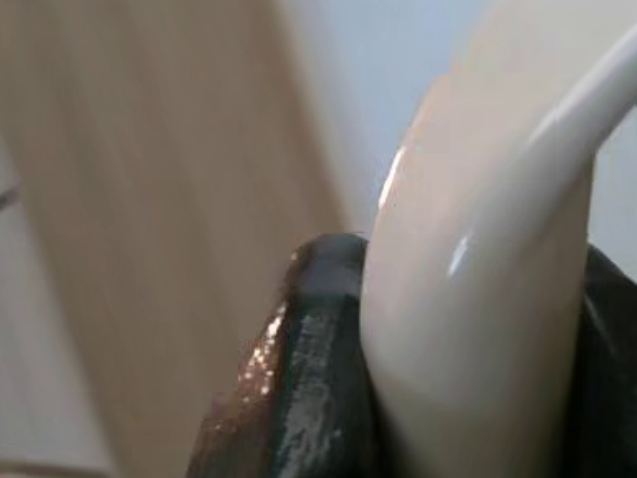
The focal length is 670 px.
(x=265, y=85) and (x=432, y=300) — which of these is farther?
(x=265, y=85)

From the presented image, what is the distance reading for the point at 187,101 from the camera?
0.82 meters

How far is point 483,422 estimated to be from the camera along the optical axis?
0.06m

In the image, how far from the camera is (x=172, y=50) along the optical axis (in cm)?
81.7

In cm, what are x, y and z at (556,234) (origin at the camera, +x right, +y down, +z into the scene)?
(2.0, 0.0, 5.6)

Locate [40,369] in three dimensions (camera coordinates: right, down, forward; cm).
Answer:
(-30.6, 14.4, 74.7)

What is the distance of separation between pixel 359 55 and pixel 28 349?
0.52 meters

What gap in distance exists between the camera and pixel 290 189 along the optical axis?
892 millimetres

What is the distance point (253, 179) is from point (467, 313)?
81.2 cm

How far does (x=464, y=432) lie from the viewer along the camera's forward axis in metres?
0.06

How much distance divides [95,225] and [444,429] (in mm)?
747

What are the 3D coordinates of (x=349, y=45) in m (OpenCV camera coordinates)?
(0.040, -0.246, 0.853)

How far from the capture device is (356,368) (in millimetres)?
61

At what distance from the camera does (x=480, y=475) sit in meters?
0.06

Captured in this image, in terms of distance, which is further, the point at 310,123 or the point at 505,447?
the point at 310,123

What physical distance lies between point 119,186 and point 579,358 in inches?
29.83

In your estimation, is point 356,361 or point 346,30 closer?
point 356,361

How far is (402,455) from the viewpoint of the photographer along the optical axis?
6.3 centimetres

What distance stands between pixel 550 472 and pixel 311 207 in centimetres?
84.9

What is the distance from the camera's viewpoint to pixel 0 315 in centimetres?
77.8

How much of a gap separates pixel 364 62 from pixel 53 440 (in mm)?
578
